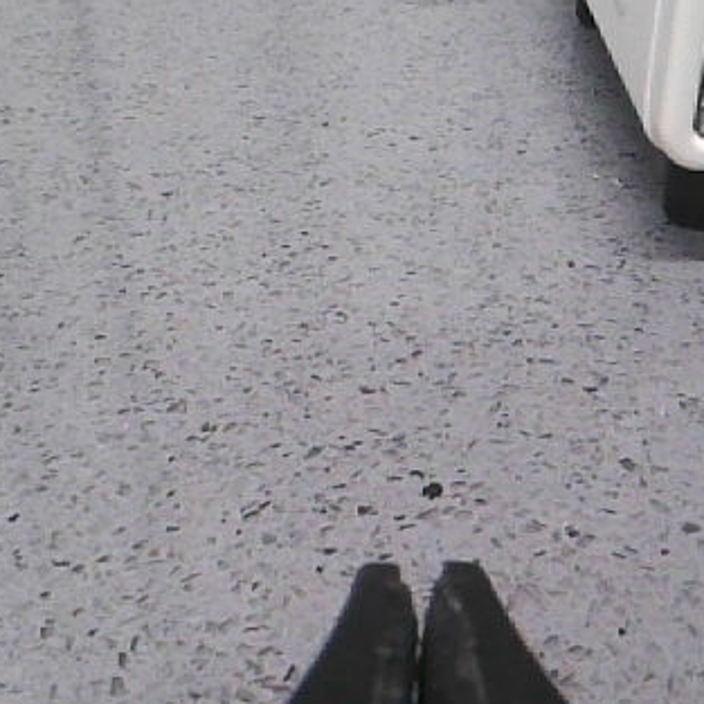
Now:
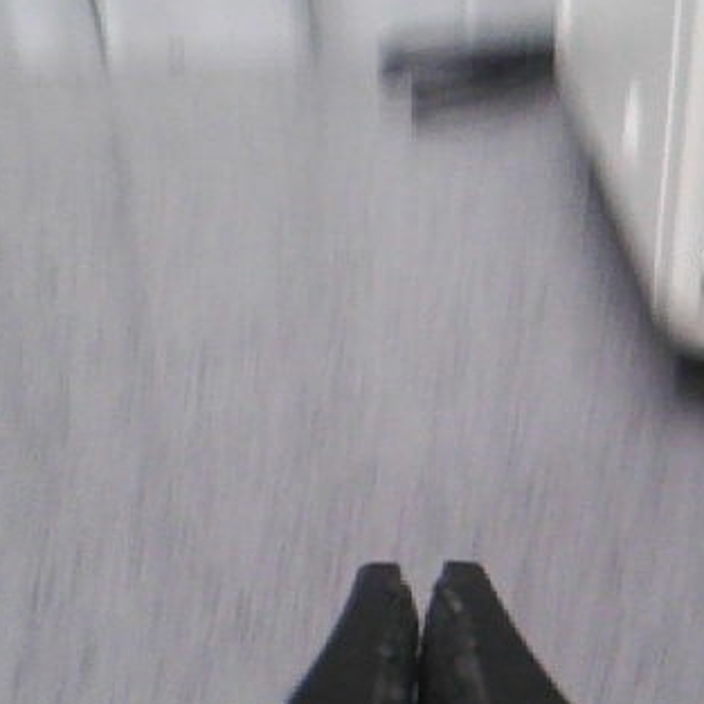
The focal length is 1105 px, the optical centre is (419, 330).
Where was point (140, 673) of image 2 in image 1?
[102, 494]
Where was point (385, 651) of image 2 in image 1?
on the gripper
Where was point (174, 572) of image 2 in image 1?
[137, 399]
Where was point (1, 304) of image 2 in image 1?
out of view
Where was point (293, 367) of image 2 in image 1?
[263, 206]
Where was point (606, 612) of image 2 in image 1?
[587, 442]
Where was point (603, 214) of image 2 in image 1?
[590, 65]
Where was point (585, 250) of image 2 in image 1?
[571, 99]
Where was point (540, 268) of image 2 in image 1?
[523, 116]
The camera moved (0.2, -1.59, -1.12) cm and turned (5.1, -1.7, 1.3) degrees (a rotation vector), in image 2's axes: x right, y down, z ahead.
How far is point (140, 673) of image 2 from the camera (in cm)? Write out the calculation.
In image 1: (102, 494)
Lens distortion: small
With the camera's turn undone = (102, 494) rotated by (-5.1, 1.7, -1.3) degrees = (137, 601)
Disparity in y = 601 - 673 = -72 px
Pixels from centre = 601 - 330 = 271 px
Depth = (focal length · move down - pixels from centre · move ahead) / disparity = (1105 · (-1.59) - 271 · (-1.12)) / (-72) = (-1756.95 - (-303.52)) / (-72) = -1453.43 / (-72) = 20.2 cm
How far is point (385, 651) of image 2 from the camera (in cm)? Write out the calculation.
In image 1: it moves with the camera, so can't triangulate
Estimated depth ≈ 9.2 cm
